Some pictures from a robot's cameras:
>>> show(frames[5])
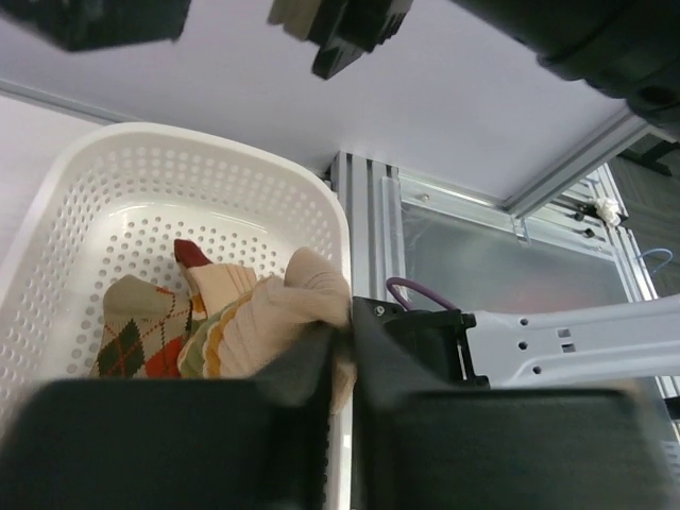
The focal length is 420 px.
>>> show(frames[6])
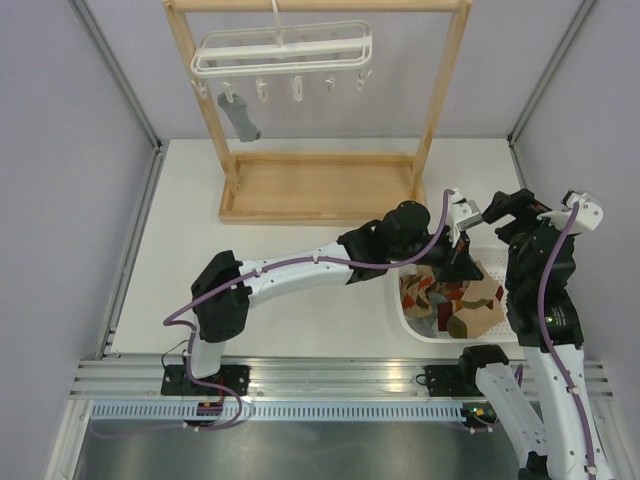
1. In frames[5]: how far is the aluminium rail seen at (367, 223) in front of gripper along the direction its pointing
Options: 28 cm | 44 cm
28 cm
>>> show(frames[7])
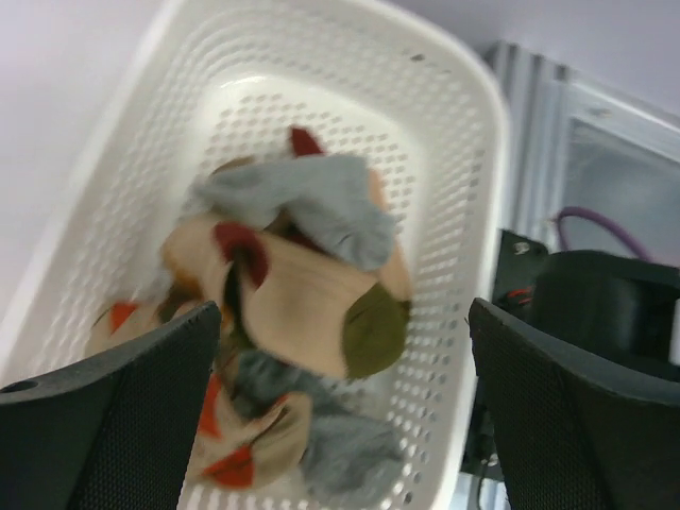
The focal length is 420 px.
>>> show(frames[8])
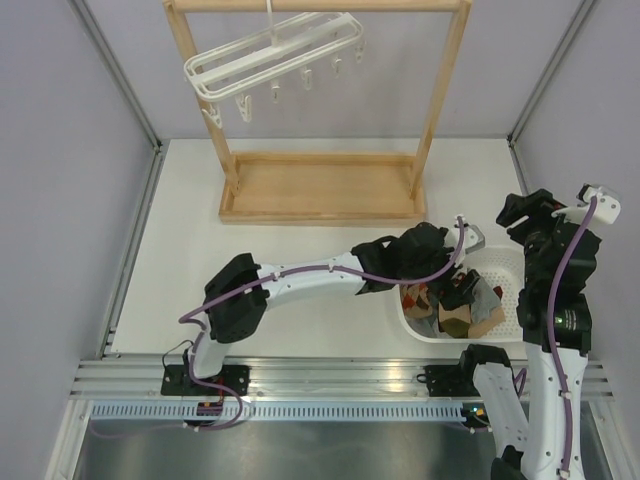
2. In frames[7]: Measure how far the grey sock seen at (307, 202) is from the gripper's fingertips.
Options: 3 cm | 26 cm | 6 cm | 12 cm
12 cm
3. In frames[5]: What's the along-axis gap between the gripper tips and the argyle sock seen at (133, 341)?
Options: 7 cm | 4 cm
7 cm
